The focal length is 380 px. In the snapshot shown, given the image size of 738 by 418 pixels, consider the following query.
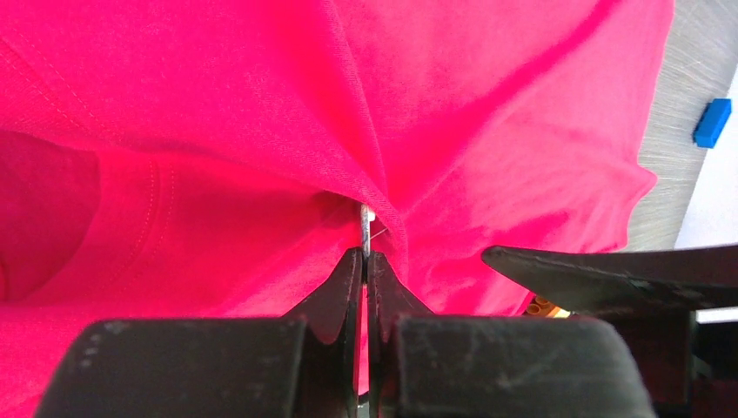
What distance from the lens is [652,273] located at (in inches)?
6.09

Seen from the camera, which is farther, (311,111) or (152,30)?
(311,111)

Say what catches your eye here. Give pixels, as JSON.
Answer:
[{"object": "brooch", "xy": [364, 228]}]

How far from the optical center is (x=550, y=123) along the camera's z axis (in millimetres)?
308

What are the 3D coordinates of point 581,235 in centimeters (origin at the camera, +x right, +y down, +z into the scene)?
(22.6, 2.7, 39.6)

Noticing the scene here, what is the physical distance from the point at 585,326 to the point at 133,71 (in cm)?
15.0

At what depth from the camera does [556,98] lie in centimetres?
30.3

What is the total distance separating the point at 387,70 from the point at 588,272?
0.140m

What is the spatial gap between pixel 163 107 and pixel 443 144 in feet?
0.525

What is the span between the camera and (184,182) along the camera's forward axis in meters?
0.156

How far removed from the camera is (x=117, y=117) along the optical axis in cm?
12.9

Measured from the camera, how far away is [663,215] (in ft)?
1.883

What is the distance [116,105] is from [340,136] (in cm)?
9.4

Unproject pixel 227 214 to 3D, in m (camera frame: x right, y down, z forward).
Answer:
(-0.064, 0.002, 0.171)

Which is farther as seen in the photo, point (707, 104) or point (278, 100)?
point (707, 104)

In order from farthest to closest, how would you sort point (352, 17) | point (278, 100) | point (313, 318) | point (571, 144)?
point (571, 144), point (352, 17), point (278, 100), point (313, 318)

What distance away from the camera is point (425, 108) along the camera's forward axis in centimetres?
22.7

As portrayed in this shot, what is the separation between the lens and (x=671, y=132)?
495 mm
